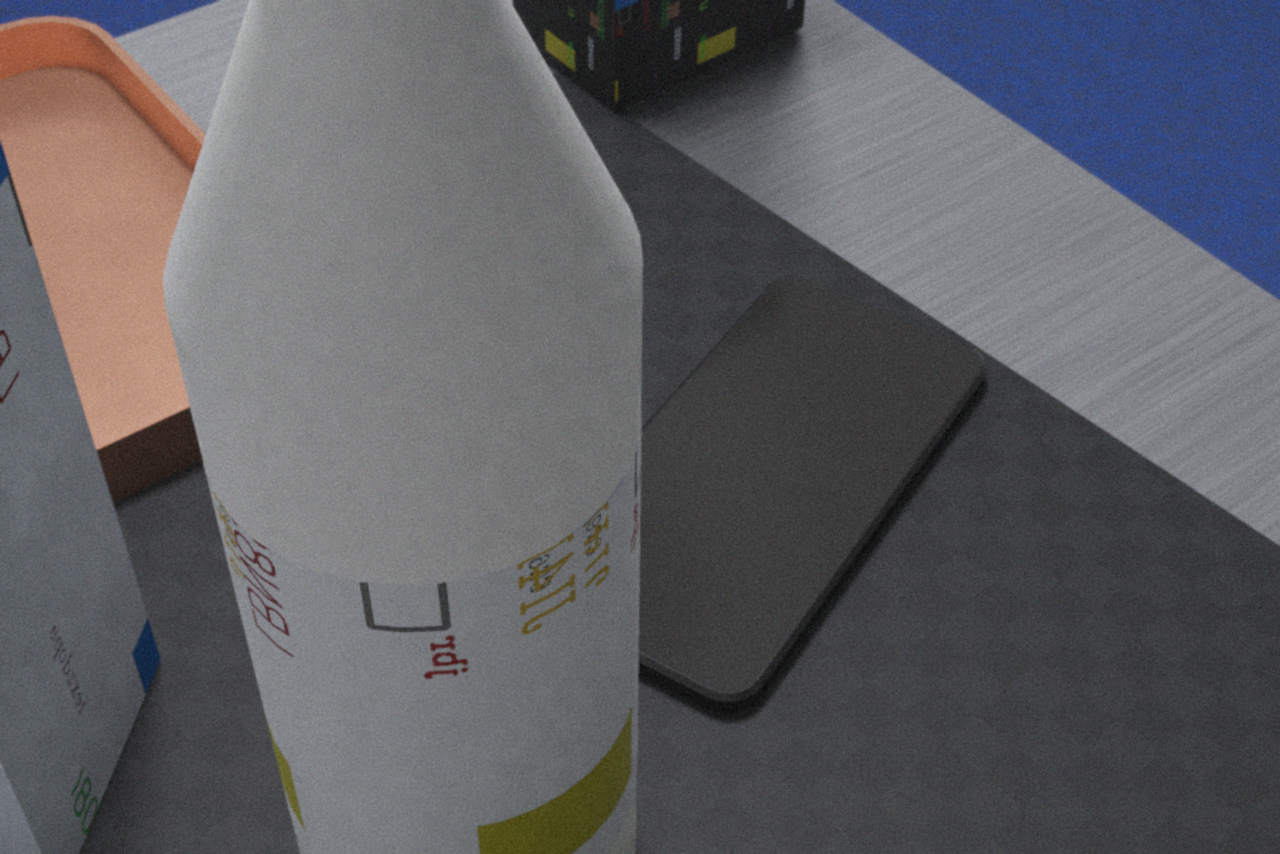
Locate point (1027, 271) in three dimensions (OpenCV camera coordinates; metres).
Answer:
(0.125, -0.050, 0.567)

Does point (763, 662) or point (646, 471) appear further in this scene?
point (646, 471)

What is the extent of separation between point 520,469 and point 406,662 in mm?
47

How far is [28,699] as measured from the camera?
37.8cm

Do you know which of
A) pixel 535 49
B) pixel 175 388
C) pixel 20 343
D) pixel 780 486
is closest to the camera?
pixel 535 49

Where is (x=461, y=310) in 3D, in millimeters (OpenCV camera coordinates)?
(-25, -17, 251)

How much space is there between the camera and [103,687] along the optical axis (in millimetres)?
418

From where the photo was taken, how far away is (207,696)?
0.447 m

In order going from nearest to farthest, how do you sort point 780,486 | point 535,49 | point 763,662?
1. point 535,49
2. point 763,662
3. point 780,486

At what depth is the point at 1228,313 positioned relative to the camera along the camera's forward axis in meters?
0.554

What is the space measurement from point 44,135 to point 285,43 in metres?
0.404

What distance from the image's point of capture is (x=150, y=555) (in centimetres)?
48.0

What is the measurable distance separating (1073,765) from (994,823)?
0.090 ft

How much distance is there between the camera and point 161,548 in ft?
1.580

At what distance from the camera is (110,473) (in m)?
0.486

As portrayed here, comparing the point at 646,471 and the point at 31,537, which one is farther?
the point at 646,471

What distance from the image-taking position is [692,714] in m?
0.445

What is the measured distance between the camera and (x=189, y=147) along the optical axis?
1.923ft

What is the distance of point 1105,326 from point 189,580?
286mm

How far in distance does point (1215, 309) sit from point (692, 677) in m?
0.225

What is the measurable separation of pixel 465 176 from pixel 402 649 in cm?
8.8

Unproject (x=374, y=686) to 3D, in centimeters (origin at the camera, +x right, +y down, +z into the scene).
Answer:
(-4.5, 4.4, 30.1)

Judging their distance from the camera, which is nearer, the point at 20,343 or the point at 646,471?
the point at 20,343
